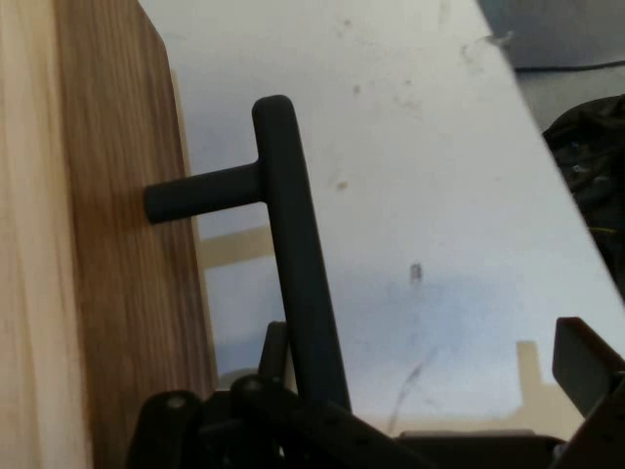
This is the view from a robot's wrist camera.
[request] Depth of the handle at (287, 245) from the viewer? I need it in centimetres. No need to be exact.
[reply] 17 cm
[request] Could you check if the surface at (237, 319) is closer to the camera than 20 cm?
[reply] no
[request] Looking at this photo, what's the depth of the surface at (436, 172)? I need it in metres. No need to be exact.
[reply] 0.27 m
